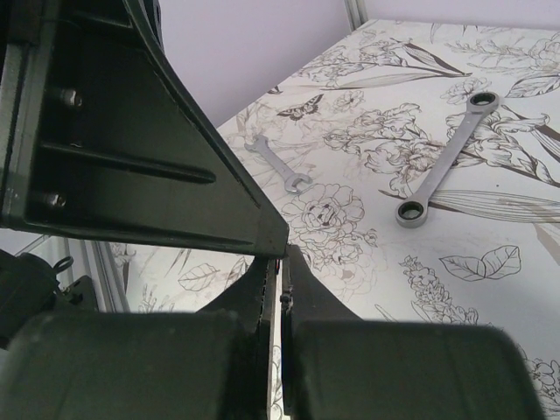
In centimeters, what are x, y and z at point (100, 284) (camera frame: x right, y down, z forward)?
(-26.8, 10.7, 50.2)

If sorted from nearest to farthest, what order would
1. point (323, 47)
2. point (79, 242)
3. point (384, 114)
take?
point (384, 114)
point (79, 242)
point (323, 47)

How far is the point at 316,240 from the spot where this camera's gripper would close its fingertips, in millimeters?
257

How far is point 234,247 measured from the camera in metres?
0.12

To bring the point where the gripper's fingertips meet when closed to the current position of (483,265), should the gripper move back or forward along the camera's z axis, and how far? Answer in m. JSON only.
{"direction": "forward", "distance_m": 0.159}

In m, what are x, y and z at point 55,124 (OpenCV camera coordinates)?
(-0.063, -0.024, 0.094)

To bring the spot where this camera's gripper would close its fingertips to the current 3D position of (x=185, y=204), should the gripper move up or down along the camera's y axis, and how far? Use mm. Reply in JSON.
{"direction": "up", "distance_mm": 20}

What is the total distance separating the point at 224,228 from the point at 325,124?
18.30 inches

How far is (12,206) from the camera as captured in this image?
0.292ft

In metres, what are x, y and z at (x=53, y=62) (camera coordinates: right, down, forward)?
(-0.061, -0.040, 0.090)

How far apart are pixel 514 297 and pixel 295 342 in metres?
0.31

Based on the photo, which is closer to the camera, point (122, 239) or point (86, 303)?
point (122, 239)

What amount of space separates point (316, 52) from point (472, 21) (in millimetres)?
310

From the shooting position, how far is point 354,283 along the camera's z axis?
346 millimetres

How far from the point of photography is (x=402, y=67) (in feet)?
1.89

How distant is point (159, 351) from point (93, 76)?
0.10 m

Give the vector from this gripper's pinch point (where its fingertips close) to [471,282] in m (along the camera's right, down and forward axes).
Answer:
(0.172, 0.044, 0.153)

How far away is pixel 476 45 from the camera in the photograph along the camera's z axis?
0.54 m

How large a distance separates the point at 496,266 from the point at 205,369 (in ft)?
1.10

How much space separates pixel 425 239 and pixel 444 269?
0.131 feet

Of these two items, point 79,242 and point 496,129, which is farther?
point 79,242

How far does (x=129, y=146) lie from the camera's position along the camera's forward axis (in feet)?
0.35

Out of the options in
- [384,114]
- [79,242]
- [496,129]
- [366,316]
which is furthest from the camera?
[79,242]

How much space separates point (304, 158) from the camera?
1.679 ft

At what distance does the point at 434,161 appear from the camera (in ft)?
1.35

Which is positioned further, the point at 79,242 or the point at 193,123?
the point at 79,242

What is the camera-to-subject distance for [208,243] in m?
0.12
